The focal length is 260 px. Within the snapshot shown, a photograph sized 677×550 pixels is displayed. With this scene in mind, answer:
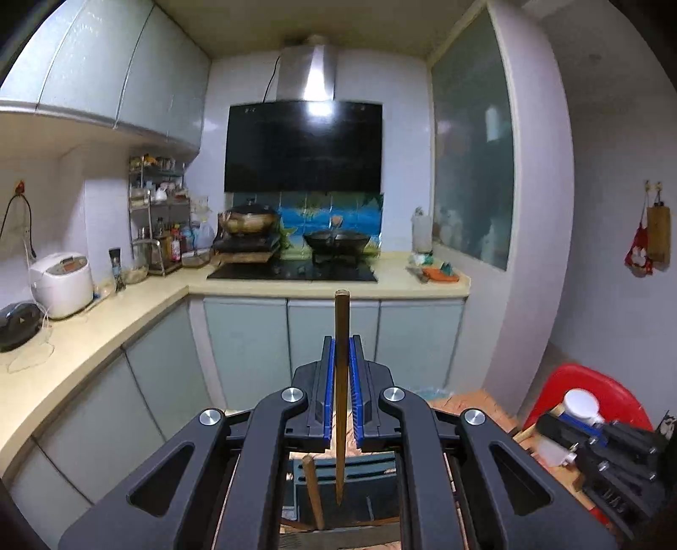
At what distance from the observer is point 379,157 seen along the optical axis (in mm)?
1261

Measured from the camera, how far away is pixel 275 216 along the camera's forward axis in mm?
1182

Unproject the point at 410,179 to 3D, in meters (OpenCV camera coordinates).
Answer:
(0.422, -0.593, 1.407)

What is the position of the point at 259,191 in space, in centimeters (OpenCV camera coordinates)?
(-41.8, -47.5, 128.5)

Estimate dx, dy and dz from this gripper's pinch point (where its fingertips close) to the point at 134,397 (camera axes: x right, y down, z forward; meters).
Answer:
(-0.630, 0.324, 0.433)

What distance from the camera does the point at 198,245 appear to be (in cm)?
131.9

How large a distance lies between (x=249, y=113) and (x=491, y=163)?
121.0 centimetres

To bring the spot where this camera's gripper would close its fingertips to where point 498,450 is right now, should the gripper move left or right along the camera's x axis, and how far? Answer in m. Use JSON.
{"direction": "right", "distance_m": 0.046}

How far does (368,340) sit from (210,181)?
125.9 cm

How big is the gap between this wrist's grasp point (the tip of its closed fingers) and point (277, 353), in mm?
1010

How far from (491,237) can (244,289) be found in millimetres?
974

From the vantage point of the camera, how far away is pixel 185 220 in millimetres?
1346

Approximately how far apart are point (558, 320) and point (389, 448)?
2477 mm

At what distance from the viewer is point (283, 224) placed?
145.2 centimetres

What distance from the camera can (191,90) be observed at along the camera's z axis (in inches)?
39.71

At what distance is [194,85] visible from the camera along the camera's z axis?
40.10 inches

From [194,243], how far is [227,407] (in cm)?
90.5

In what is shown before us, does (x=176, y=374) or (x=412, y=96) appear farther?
(x=412, y=96)

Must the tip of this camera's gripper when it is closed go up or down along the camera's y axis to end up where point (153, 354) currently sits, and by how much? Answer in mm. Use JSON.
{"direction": "down", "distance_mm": 219}

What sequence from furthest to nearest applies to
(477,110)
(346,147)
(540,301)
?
(346,147) > (477,110) > (540,301)

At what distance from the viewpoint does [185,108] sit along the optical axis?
1.02 metres

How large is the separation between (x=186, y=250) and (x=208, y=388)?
0.74 meters

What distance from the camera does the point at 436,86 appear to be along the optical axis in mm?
1160

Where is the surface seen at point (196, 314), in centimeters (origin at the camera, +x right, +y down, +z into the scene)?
(-61.1, 14.7, 100.6)

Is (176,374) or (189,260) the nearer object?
(176,374)

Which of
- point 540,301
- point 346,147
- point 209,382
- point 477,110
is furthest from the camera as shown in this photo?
point 346,147

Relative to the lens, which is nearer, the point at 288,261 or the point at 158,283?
the point at 158,283
